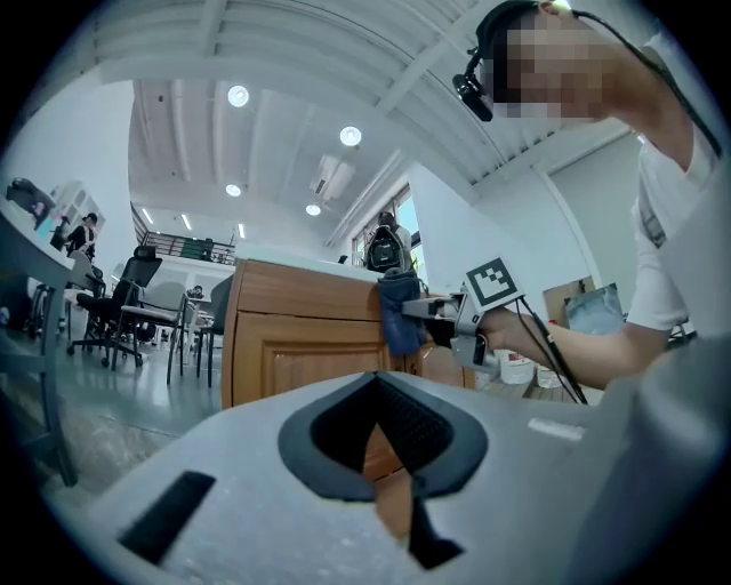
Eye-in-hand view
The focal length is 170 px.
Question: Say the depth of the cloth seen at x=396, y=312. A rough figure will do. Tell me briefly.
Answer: The camera is 30 cm from the cloth seen at x=396, y=312.

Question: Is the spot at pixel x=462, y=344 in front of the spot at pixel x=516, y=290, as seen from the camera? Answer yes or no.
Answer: No

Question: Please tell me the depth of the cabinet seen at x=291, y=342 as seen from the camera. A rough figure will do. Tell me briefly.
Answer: I'd say 22 cm.

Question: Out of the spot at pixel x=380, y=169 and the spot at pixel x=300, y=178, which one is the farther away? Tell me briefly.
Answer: The spot at pixel x=300, y=178 is further.

